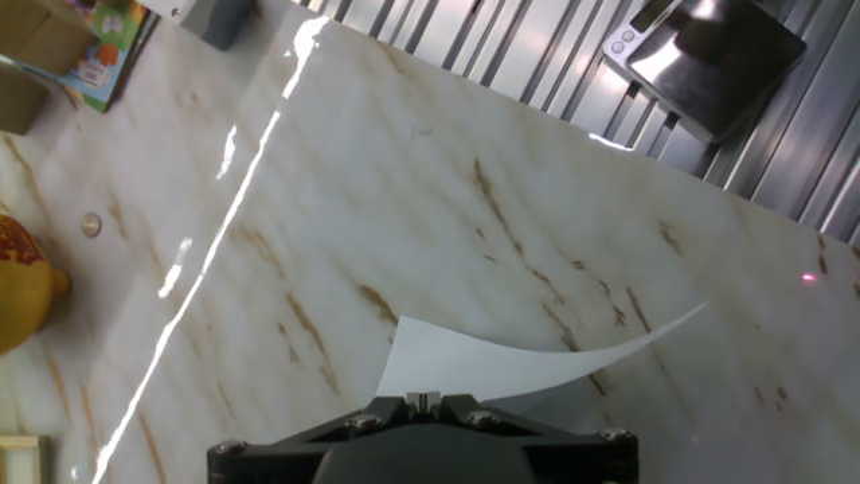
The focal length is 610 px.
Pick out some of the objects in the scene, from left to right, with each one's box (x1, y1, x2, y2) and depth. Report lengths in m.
- wooden frame: [0, 436, 48, 484]; 0.615 m
- cardboard box: [0, 0, 97, 77]; 0.588 m
- yellow round object: [0, 215, 70, 355]; 0.568 m
- cardboard box: [0, 63, 48, 134]; 0.633 m
- colorful book: [32, 1, 156, 112]; 0.630 m
- black digital scale: [603, 0, 806, 141]; 0.498 m

